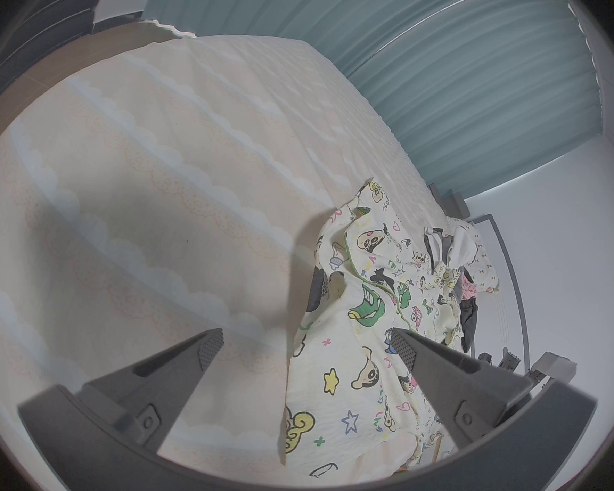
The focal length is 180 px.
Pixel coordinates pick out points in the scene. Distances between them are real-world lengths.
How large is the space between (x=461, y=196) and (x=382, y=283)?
2.129 metres

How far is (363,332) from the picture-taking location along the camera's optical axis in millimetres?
171

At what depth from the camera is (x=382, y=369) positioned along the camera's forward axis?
0.170 m

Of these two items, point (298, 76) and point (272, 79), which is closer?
point (272, 79)

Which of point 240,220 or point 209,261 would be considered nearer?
point 209,261

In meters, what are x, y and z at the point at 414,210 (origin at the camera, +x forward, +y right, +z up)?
(0.554, 0.369, 0.119)

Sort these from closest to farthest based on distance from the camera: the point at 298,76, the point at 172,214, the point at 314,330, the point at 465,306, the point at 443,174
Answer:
the point at 172,214 → the point at 314,330 → the point at 298,76 → the point at 465,306 → the point at 443,174

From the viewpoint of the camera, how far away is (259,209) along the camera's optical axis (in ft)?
0.499

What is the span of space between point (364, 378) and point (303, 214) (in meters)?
0.178

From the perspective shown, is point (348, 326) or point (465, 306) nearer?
point (348, 326)

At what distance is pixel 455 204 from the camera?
5.028ft

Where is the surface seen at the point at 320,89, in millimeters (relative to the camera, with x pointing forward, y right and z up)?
(374, 36, 406)

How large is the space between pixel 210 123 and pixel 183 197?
9.0 centimetres

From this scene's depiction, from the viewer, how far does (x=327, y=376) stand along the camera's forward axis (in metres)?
0.129

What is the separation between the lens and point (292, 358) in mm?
126

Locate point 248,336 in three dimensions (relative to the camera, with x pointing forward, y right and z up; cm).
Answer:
(11.2, -4.0, -6.3)

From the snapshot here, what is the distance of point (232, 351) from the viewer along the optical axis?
10.2cm

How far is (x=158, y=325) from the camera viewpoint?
80 mm

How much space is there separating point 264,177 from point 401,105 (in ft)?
4.667

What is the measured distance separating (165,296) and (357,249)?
0.617ft

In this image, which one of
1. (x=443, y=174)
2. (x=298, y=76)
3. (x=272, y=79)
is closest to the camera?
(x=272, y=79)

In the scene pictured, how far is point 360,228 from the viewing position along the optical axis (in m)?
0.198

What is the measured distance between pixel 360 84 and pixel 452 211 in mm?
1487
